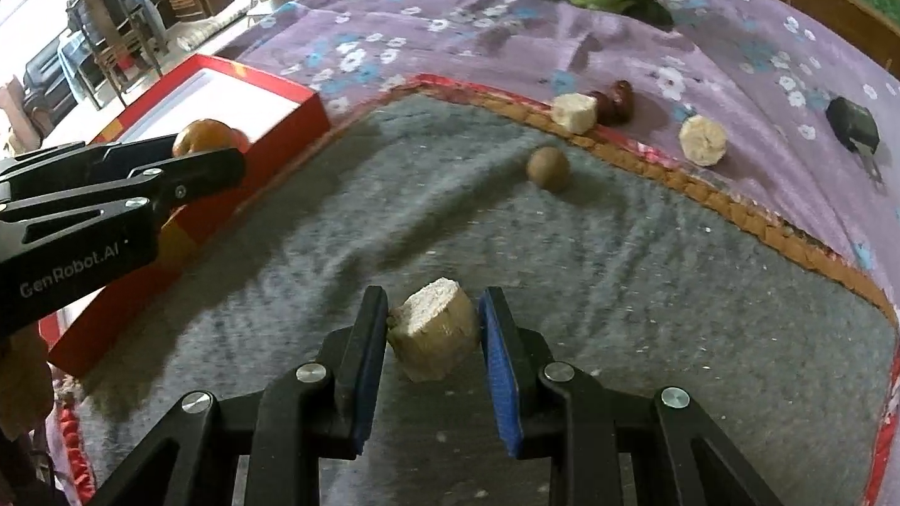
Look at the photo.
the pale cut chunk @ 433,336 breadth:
2.8 centimetres
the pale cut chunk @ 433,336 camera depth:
10.3 centimetres
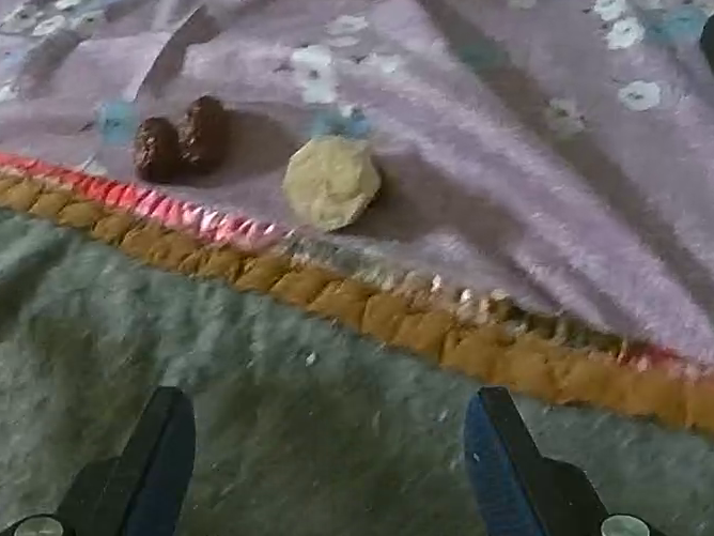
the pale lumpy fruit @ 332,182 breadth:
3.2 centimetres
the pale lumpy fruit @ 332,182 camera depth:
19.9 centimetres
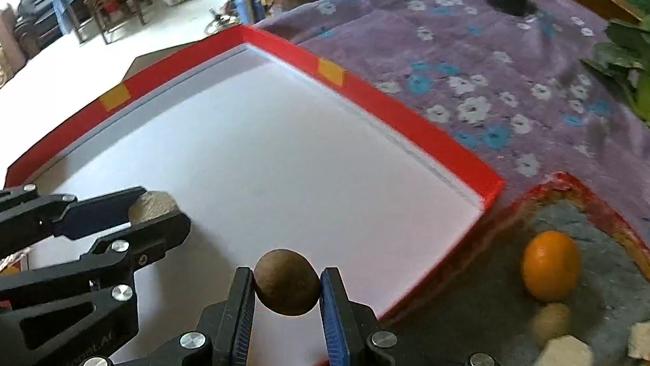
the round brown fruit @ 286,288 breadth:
2.4 centimetres
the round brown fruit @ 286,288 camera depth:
10.8 centimetres
